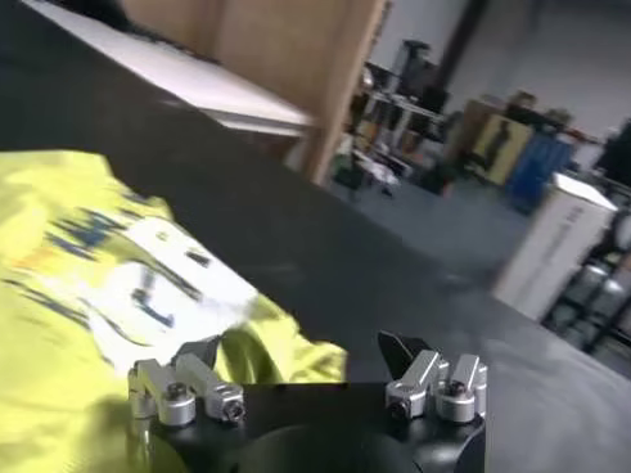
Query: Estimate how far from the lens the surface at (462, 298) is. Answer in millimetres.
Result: 452mm
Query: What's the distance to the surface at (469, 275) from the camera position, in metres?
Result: 3.012m
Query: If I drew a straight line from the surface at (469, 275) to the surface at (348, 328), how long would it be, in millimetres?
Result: 2887mm
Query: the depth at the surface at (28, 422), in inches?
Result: 5.6in
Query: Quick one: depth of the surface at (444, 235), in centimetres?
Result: 358.1cm
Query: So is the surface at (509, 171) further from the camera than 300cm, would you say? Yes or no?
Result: yes
